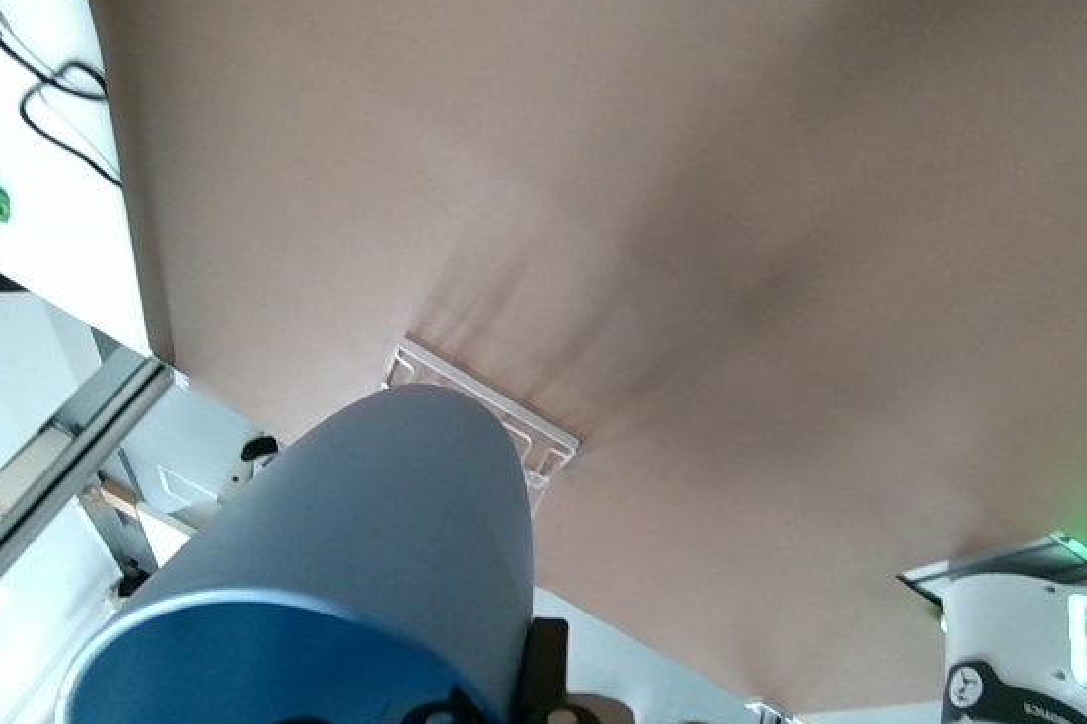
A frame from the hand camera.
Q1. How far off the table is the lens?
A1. 42.1 cm.

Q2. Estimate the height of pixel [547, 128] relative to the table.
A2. 0.0 cm.

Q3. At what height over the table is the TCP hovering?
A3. 38.1 cm.

